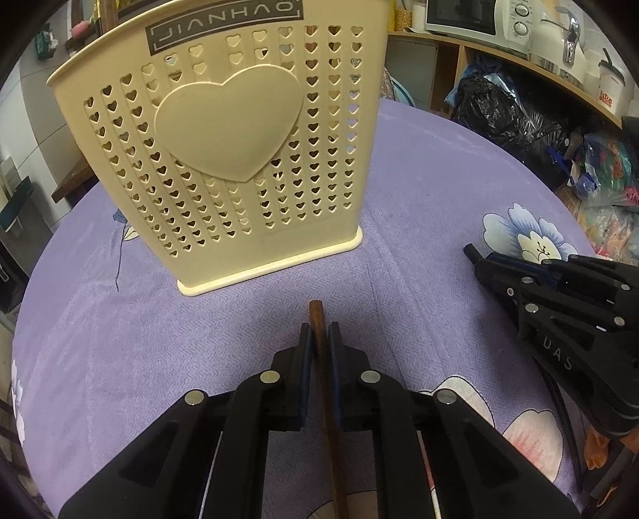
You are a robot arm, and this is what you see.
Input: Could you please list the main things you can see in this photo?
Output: I can see a cream perforated basket, a purple floral tablecloth, a thin brown stick, black gripper parts, a microwave, a kettle and some plastic bags.
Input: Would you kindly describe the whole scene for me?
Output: A round table covered with a purple floral cloth holds a cream plastic basket with heart-shaped holes. Black gripper jaws reach in from the bottom around a thin brown stick, and another black device is at the right. Behind the table, a wooden shelf holds a microwave and a kettle, with plastic bags below.
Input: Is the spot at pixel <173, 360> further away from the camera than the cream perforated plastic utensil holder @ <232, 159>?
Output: Yes
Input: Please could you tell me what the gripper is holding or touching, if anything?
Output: A thin brown stick
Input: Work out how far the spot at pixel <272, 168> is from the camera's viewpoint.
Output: 3.9 in
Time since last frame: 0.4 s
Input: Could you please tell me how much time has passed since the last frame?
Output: It has been 0.4 seconds since the last frame.
